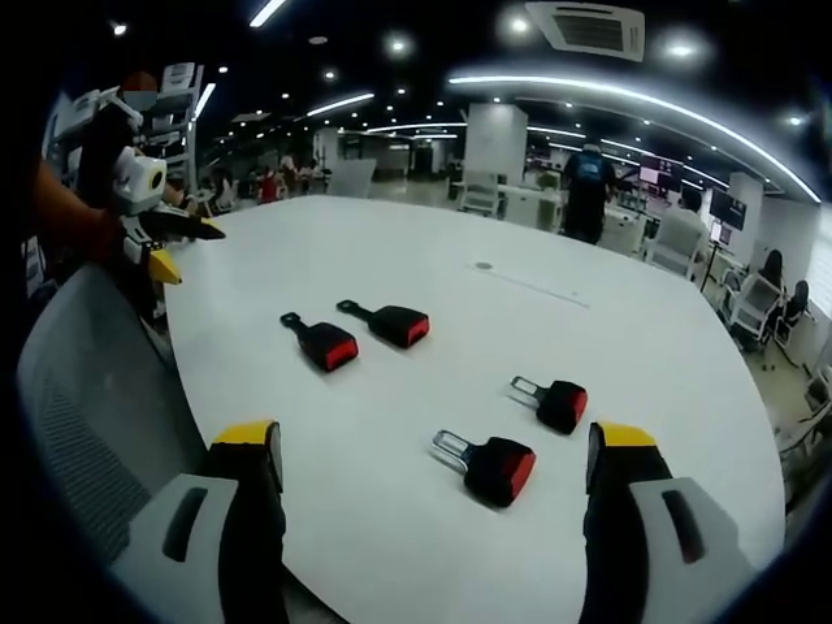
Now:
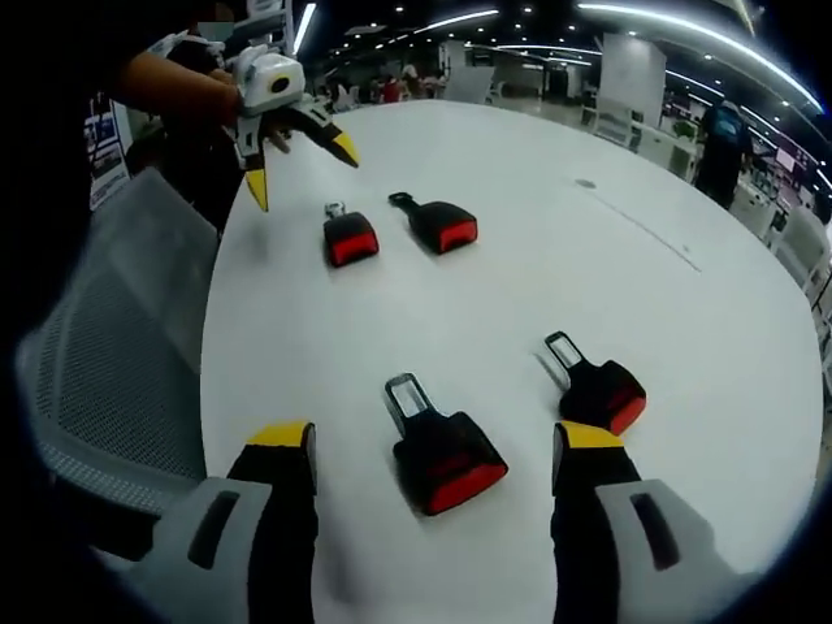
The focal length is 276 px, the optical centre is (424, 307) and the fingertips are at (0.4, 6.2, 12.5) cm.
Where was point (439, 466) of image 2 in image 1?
[503, 468]
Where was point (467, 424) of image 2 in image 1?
[498, 442]
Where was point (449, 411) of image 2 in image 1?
[482, 440]
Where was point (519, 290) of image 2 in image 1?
[475, 359]
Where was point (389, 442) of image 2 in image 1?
[455, 478]
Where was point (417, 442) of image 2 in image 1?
[481, 462]
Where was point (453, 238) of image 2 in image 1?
[415, 333]
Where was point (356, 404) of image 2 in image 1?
[412, 467]
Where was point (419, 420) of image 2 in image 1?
[472, 450]
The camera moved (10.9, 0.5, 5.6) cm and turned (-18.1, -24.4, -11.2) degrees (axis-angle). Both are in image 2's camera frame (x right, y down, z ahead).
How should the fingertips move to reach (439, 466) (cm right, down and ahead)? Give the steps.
In image 1: (503, 468)
Lens distortion: large, but it has little effect on this depth
Without the rotation = (503, 468) rotated by (18.1, 24.4, 11.2) degrees = (603, 410)
Parallax in x = 603 − 439 = 164 px
Pixels from centre = 603 − 424 = 179 px
Depth = (focal length × move right − pixels from centre × move ahead) / parallax = (276 × 10.9 − 179 × 5.6) / 164 = (3008.4 − 1002.4) / 164 = 2006 / 164 = 12.2 cm
Right of the camera ≈ 0.8 cm
Down from the camera ≈ 8.0 cm
Offset = (right, down, depth) − fingertips = (0.8, 8.0, 12.2) − (0.4, 6.2, 12.5) = (0.4, 1.8, -0.3) cm
Between the fingers? no
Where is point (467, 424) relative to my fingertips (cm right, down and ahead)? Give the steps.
In image 1: (498, 442)
Lens distortion: large, but it has little effect on this depth
Without the rotation = (498, 442) rotated by (18.1, 24.4, 11.2) degrees = (607, 386)
Parallax in x = 607 − 467 = 140 px
Pixels from centre = 607 − 424 = 183 px
Depth = (focal length × move right − pixels from centre × move ahead) / parallax = (276 × 10.9 − 183 × 5.6) / 140 = (3008.4 − 1024.8) / 140 = 1983.6 / 140 = 14.2 cm
Right of the camera ≈ 2.4 cm
Down from the camera ≈ 6.5 cm
Offset = (right, down, depth) − fingertips = (2.4, 6.5, 14.2) − (0.4, 6.2, 12.5) = (2.0, 0.3, 1.7) cm
Between the fingers? no
